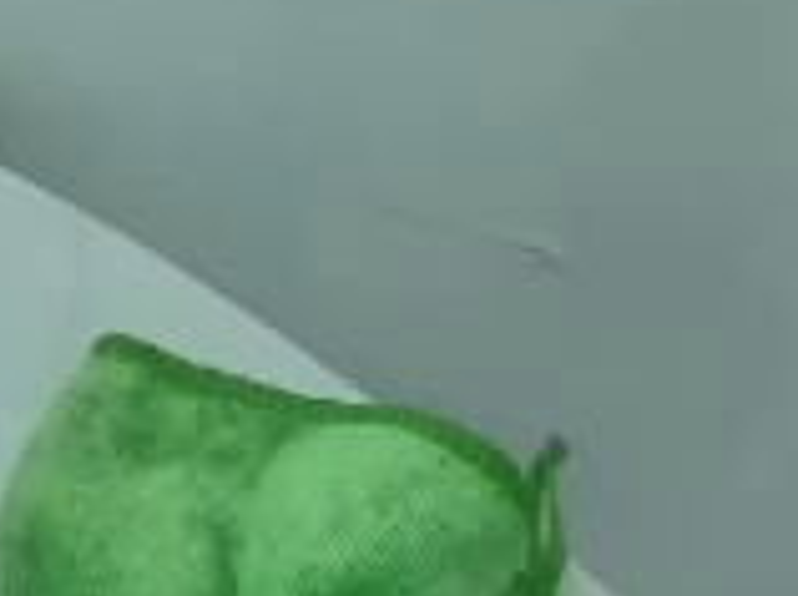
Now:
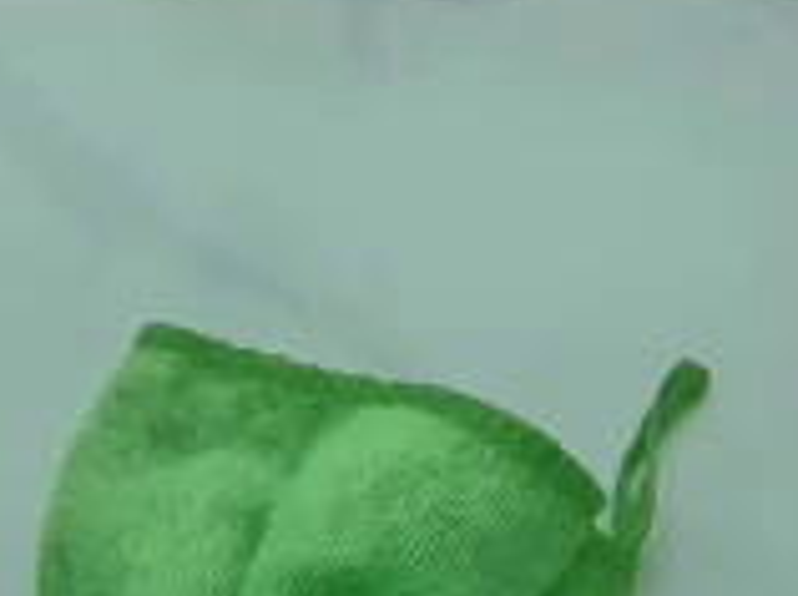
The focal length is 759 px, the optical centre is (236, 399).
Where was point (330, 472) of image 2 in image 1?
moved
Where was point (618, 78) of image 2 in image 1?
out of view
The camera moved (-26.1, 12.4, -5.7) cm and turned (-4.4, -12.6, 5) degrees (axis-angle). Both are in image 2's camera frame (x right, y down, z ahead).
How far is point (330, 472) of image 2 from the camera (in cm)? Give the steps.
Same point in image 1: it moved, so can't triangulate
Depth by eye ≈ 12.8 cm
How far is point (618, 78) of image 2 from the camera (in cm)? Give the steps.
Same point in image 1: out of view, so can't triangulate
Depth by eye ≈ 25.4 cm
